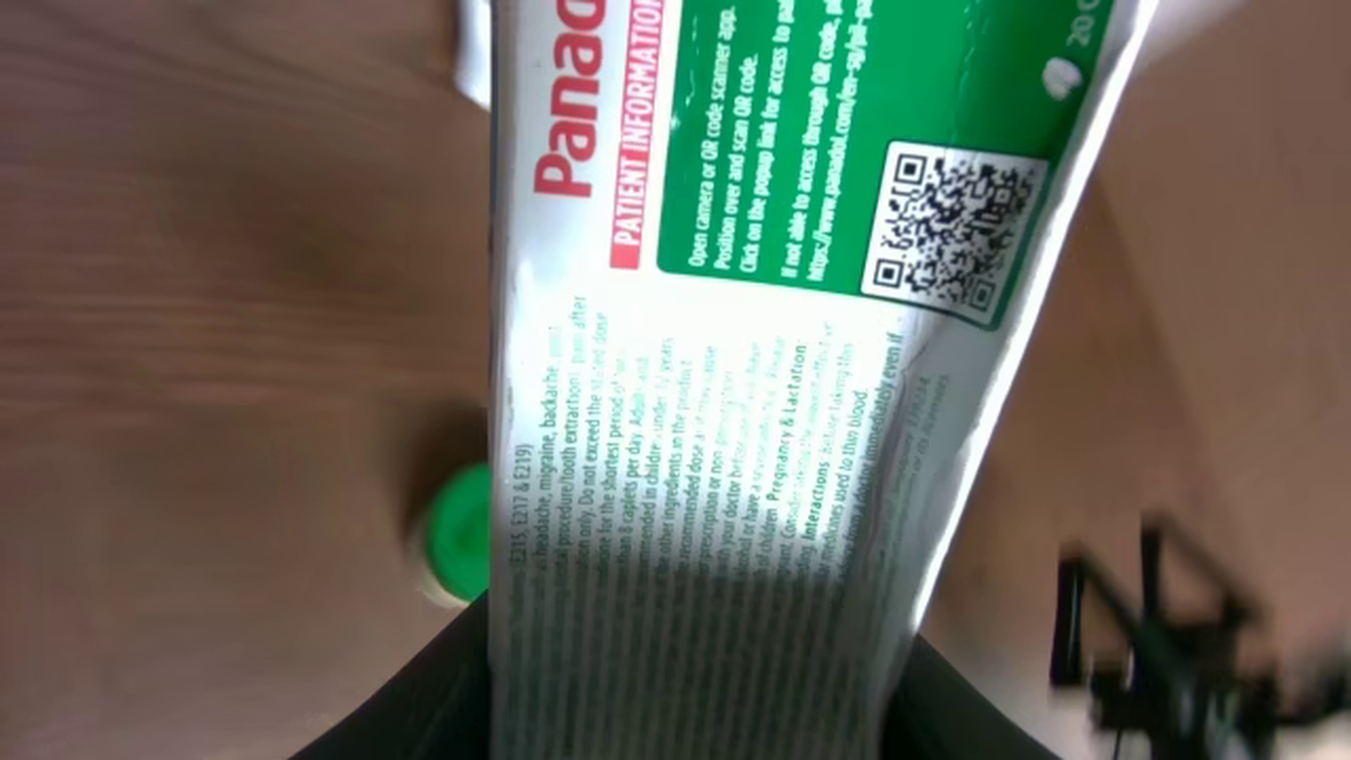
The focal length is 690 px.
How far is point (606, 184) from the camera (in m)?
0.06
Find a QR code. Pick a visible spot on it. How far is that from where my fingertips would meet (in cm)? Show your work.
Where the fingertips would meet: pixel (674, 624), depth: about 9.5 cm
QR code: pixel (959, 197), depth: about 5.8 cm
Ahead = object depth - fingertip depth = 5.8 - 9.5 = -3.7 cm
Right of the fingertips: about 2.5 cm
Down from the fingertips: about -4.9 cm
Distance = sqrt(ahead^2 + right^2 + down^2) = sqrt((-3.7)^2 + 2.5^2 + (-4.9)^2) = 6.6 cm
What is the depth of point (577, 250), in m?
0.06
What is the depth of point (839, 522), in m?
0.07
